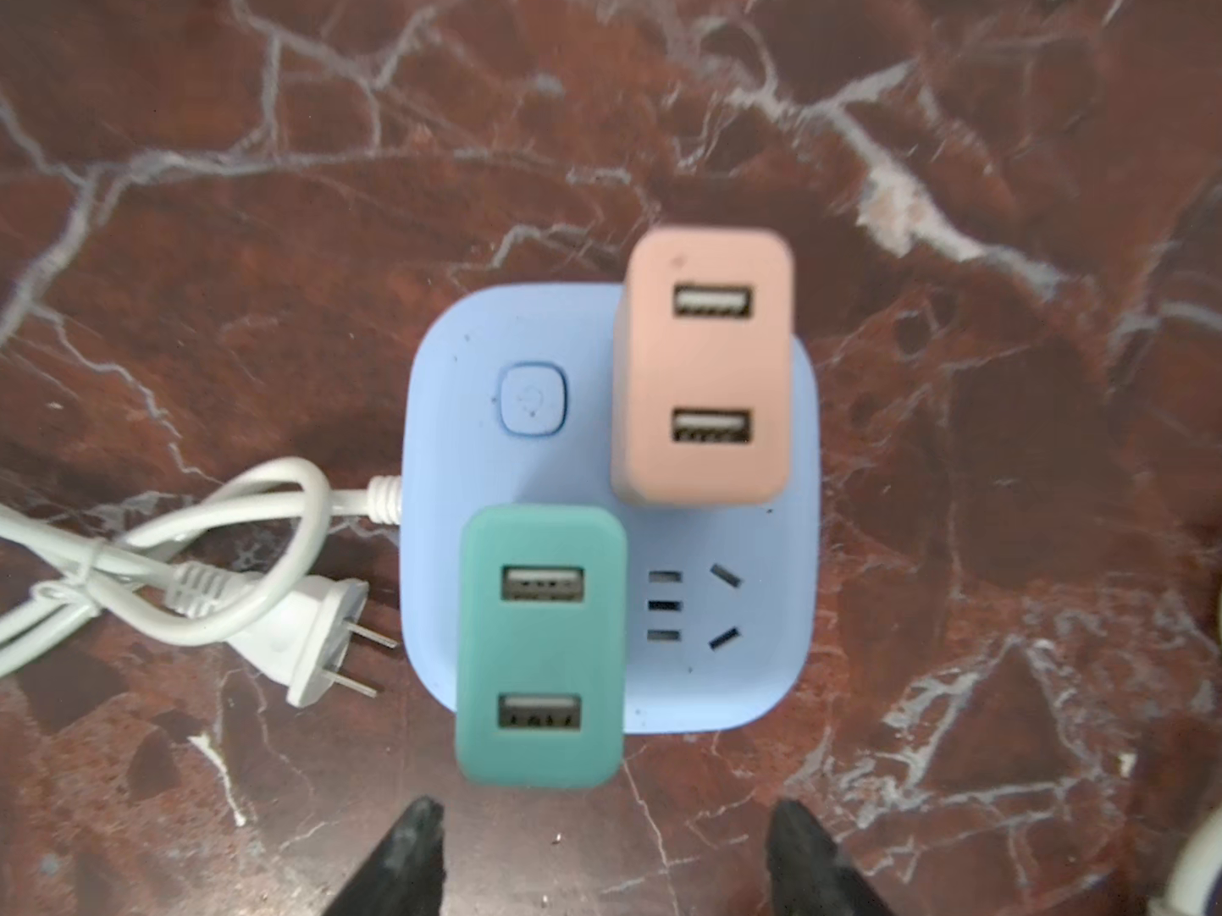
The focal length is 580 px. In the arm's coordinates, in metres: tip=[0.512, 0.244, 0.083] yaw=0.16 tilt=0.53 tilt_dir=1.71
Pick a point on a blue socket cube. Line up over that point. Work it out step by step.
Blue socket cube: at (723, 687)
Where the gripper would land: (589, 704)
Offset right in the image ≈ 0.032 m
Offset up in the image ≈ 0.010 m
Image right, in the arm's axes = (cos(yaw), sin(yaw)) = (cos(0.16), sin(0.16)) = (0.987, 0.159)
Image up, in the arm's axes = (-sin(yaw), cos(yaw)) = (-0.159, 0.987)
Move = offset right × image right + offset up × image up = 0.032 × (0.987, 0.159) + 0.010 × (-0.159, 0.987) = (0.030, 0.015) m
New position = tip + move = (0.512, 0.244) + (0.030, 0.015) = (0.542, 0.259) m
Distance to move = √(0.030² + 0.015²) = 0.034 m
Lined up before the move (within 0.02 m)? 0.034 ≥ 0.02, so no
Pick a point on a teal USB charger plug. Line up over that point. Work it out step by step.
Teal USB charger plug: at (541, 641)
Where the gripper would land: (589, 704)
Offset right in the image ≈ -0.008 m
Offset up in the image ≈ 0.030 m
Image right, in the arm's axes = (cos(yaw), sin(yaw)) = (cos(0.16), sin(0.16)) = (0.987, 0.159)
Image up, in the arm's axes = (-sin(yaw), cos(yaw)) = (-0.159, 0.987)
Move = offset right × image right + offset up × image up = -0.008 × (0.987, 0.159) + 0.030 × (-0.159, 0.987) = (-0.013, 0.028) m
New position = tip + move = (0.512, 0.244) + (-0.013, 0.028) = (0.499, 0.272) m
Distance to move = √((-0.013)² + 0.028²) = 0.031 m
Lined up before the move (within 0.02 m)? 0.031 ≥ 0.02, so no
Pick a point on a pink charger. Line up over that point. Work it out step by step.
Pink charger: at (702, 366)
Where the gripper would land: (589, 704)
Offset right in the image ≈ 0.017 m
Offset up in the image ≈ 0.070 m
Image right, in the arm's axes = (cos(yaw), sin(yaw)) = (cos(0.16), sin(0.16)) = (0.987, 0.159)
Image up, in the arm's axes = (-sin(yaw), cos(yaw)) = (-0.159, 0.987)
Move = offset right × image right + offset up × image up = 0.017 × (0.987, 0.159) + 0.070 × (-0.159, 0.987) = (0.006, 0.072) m
New position = tip + move = (0.512, 0.244) + (0.006, 0.072) = (0.518, 0.316) m
Distance to move = √(0.006² + 0.072²) = 0.072 m
Lined up before the move (within 0.02 m)? 0.072 ≥ 0.02, so no
